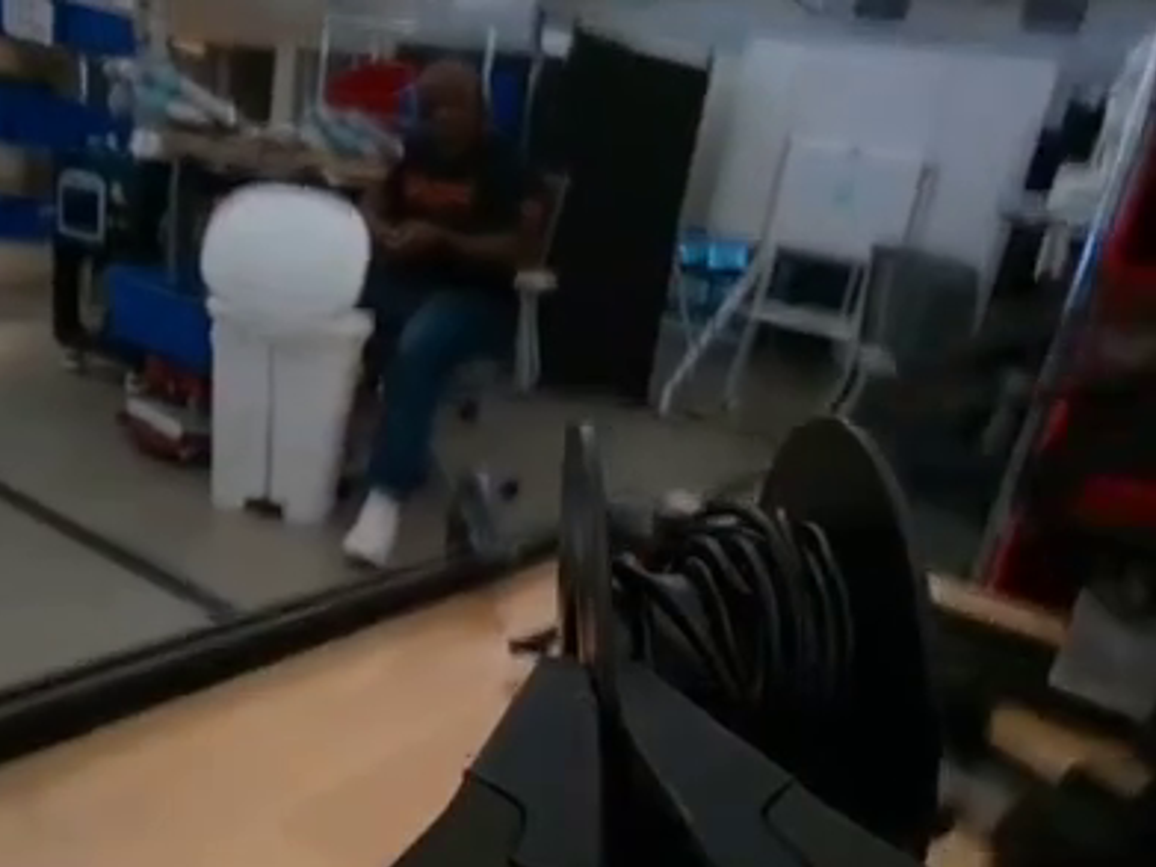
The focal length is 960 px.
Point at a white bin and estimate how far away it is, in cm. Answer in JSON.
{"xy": [285, 386], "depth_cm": 264.9}
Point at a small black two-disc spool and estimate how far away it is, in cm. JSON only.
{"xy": [882, 711], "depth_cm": 13.3}
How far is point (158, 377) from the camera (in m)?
3.238
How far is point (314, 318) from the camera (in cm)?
252.9
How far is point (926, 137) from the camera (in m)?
3.765
